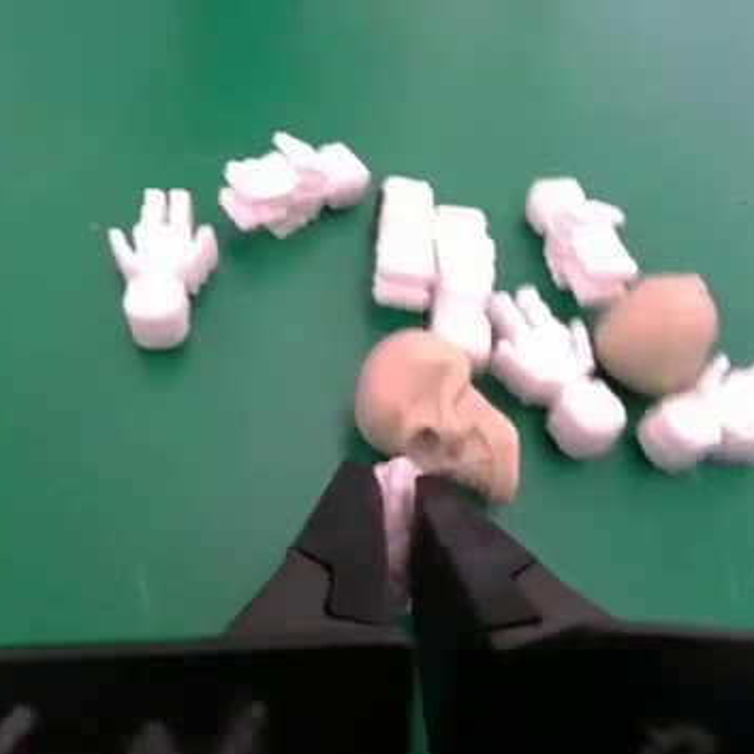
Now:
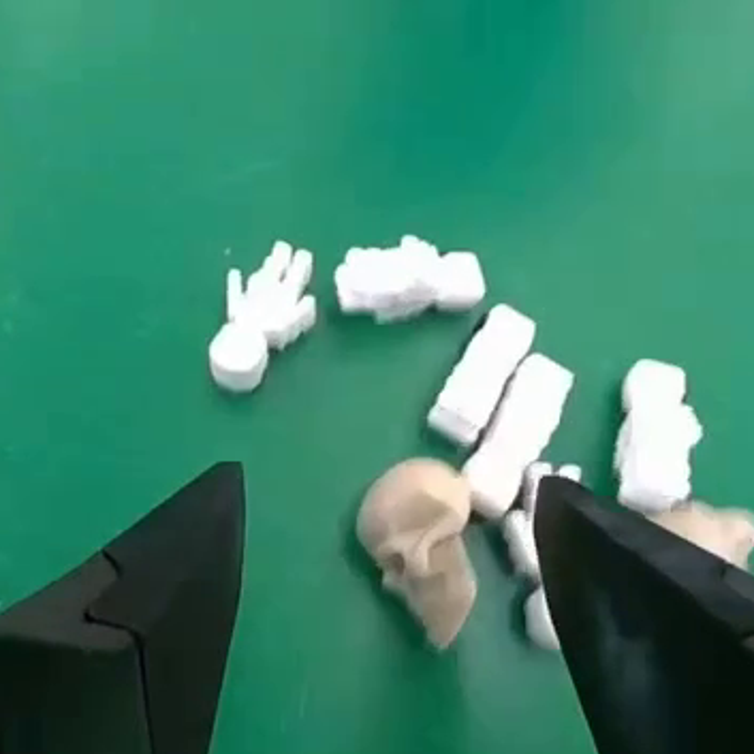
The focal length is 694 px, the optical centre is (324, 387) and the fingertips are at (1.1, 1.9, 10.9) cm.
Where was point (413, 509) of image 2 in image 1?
[416, 379]
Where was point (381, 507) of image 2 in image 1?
[381, 391]
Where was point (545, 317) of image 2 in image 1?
[432, 175]
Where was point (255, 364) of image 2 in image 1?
[179, 308]
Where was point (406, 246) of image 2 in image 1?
[282, 146]
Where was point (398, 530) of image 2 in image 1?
[411, 405]
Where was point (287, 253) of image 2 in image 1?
[160, 197]
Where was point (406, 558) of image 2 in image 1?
[436, 426]
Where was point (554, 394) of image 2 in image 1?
[477, 231]
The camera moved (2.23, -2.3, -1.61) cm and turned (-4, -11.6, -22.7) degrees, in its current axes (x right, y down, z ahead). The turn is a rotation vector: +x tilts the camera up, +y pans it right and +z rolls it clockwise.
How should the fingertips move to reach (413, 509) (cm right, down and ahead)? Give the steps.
Same point in image 1: (416, 379)
Lens distortion: small
Corrected for the turn = (416, 379) rotated by (4, 11.6, 22.7) degrees = (567, 396)
Shift in x = 567 - 413 = 154 px
Pixels from centre = 567 - 324 = 243 px
Depth = (focal length * move right - pixels from centre * move ahead) / shift = (694 * 2.23 - 243 * (-1.61)) / 154 = (1547.62 - (-391.23)) / 154 = 1938.85 / 154 = 12.6 cm
Right of the camera = (x - centre x) * depth / focal length = (413 - 324) * 12.6 / 694 = 1.6 cm
Down from the camera = (y - centre y) * depth / focal length = (509 - 387) * 12.6 / 694 = 2.2 cm
Offset = (right, down, depth) - fingertips = (1.6, 2.2, 12.6) - (1.1, 1.9, 10.9) = (0.5, 0.3, 1.7) cm
Would the fingertips close on that exact spot? maybe
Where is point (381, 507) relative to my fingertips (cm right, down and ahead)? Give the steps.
Same point in image 1: (381, 391)
Lens distortion: small
Corrected for the turn = (381, 391) rotated by (4, 11.6, 22.7) degrees = (527, 394)
Shift in x = 527 - 381 = 146 px
Pixels from centre = 527 - 324 = 203 px
Depth = (focal length * move right - pixels from centre * move ahead) / shift = (694 * 2.23 - 203 * (-1.61)) / 146 = (1547.62 - (-326.83)) / 146 = 1874.45 / 146 = 12.8 cm
Right of the camera = (x - centre x) * depth / focal length = (381 - 324) * 12.8 / 694 = 1.1 cm
Down from the camera = (y - centre y) * depth / focal length = (507 - 387) * 12.8 / 694 = 2.2 cm
Offset = (right, down, depth) - fingertips = (1.1, 2.2, 12.8) - (1.1, 1.9, 10.9) = (0.0, 0.3, 1.9) cm
Would the fingertips close on that exact spot? no
